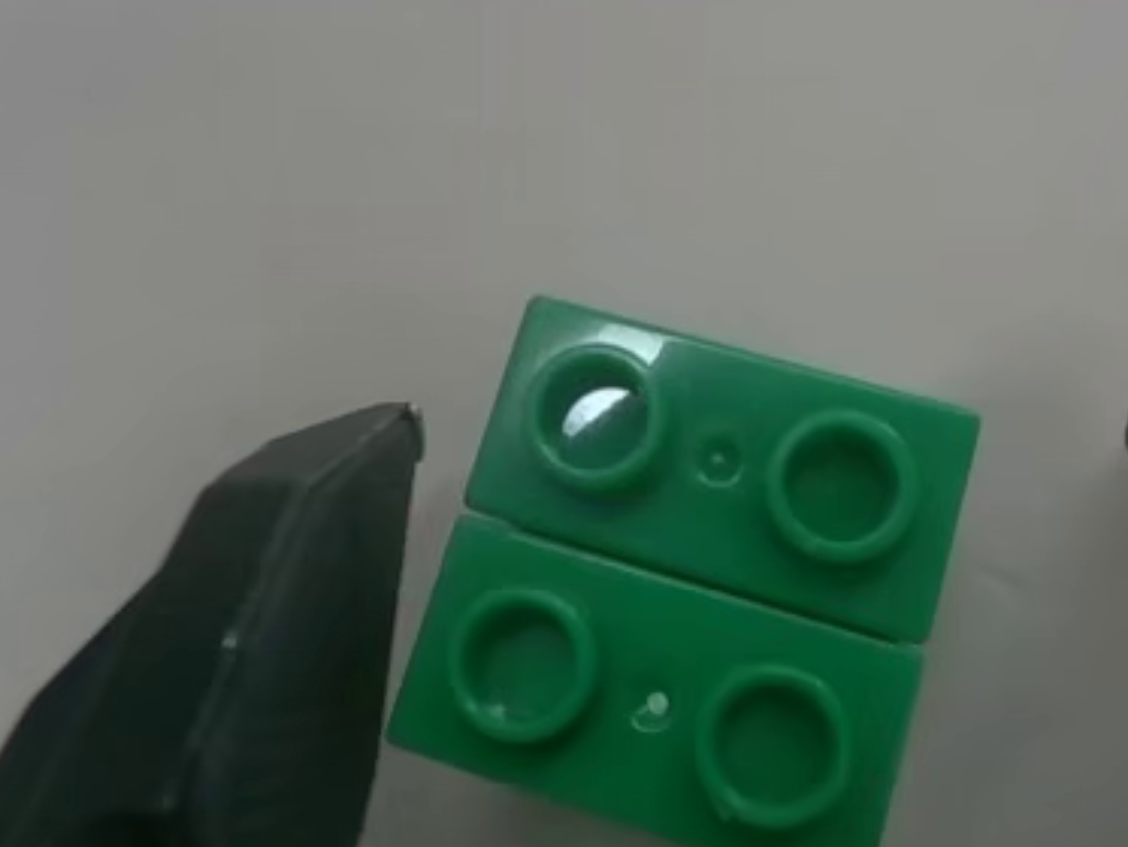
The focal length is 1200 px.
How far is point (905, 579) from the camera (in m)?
0.088
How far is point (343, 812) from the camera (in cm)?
7.4
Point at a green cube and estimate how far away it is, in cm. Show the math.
Location: (691, 712)
Edge pixels: (426, 620), (893, 778)
Size in pixels = √((893 − 426)² + (778 − 620)²) = 493 px
Actual size ≈ 3.6 cm
Depth = focal length × actual size ÷ size in pixels = 1200 × 3.6 ÷ 493 = 8.8 cm
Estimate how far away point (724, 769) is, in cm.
8.4
